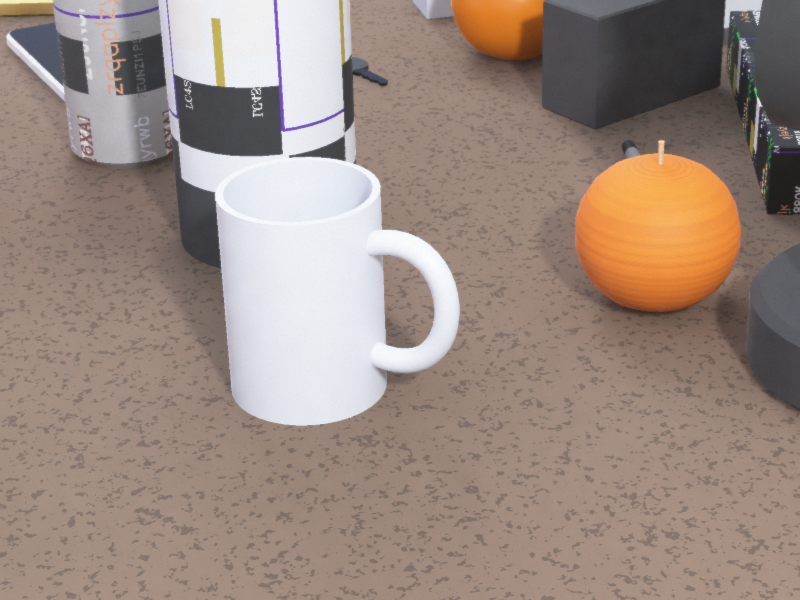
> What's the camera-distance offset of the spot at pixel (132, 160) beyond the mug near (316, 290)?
About 25.3 centimeters
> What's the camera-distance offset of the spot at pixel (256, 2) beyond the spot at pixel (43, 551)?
About 13.0 centimeters
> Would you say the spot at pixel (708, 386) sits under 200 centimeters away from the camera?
Yes
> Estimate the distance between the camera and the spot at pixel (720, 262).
About 74.7 centimeters
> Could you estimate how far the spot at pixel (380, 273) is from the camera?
About 69.5 centimeters
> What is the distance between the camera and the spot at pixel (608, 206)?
About 74.6 centimeters
